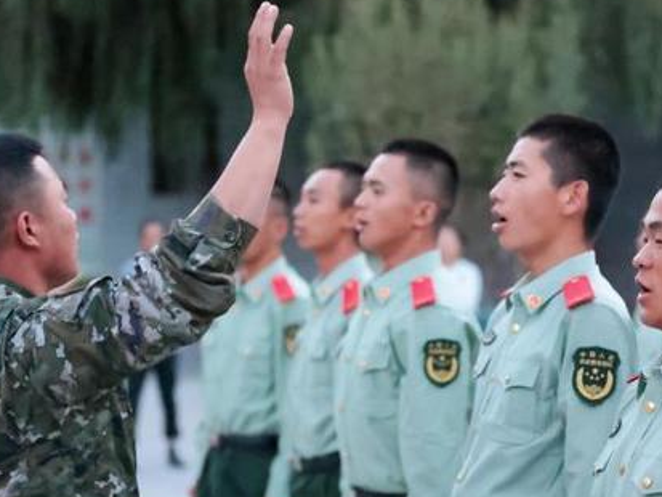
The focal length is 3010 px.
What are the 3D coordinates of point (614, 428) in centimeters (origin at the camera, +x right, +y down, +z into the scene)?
(51, 33, 546)

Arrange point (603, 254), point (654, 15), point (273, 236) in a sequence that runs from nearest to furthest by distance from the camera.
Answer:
point (273, 236)
point (654, 15)
point (603, 254)

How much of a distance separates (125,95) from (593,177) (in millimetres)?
18169

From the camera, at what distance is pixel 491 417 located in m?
6.25

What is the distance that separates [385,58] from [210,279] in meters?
17.2

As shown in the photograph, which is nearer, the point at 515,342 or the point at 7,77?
the point at 515,342

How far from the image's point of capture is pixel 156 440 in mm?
19319

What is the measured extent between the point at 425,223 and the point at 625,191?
66.6 feet

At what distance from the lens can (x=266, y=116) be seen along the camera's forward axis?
4487 millimetres

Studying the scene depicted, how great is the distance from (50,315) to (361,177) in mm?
5384

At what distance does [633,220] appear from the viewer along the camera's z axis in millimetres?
28285

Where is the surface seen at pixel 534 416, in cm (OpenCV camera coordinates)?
(42, 34, 618)

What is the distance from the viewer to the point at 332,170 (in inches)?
389

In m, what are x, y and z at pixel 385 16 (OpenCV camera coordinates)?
(0.40, -1.70, 22.15)

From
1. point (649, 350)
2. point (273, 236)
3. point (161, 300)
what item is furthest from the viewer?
point (273, 236)

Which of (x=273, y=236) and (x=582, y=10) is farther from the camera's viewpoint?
(x=582, y=10)

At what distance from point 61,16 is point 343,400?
16625 mm

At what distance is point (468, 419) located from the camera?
293 inches

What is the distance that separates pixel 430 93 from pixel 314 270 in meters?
8.79

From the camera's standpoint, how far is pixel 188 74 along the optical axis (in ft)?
82.8

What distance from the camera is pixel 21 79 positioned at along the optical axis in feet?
78.3

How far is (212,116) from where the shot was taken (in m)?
26.5

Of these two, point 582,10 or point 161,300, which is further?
point 582,10
